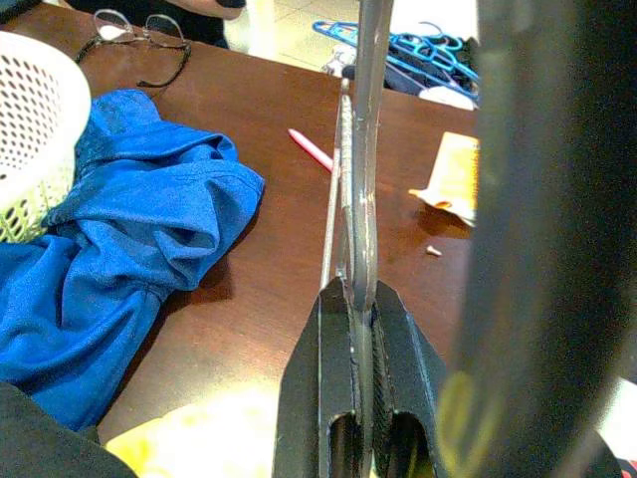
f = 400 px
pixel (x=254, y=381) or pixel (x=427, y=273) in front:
pixel (x=254, y=381)
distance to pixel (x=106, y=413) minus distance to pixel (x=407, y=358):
18.0 cm
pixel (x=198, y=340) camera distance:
28.6 cm
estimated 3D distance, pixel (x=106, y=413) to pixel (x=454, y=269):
27.2 cm
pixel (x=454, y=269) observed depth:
33.3 cm
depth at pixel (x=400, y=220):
36.4 cm
